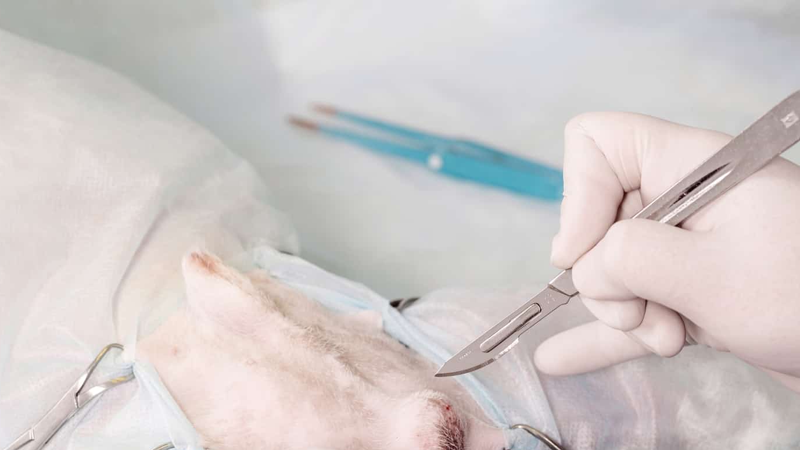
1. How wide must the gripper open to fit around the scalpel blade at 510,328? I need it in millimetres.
~9 millimetres
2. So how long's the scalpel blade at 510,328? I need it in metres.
~0.053 metres
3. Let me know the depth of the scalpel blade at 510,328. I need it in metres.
~0.377 metres
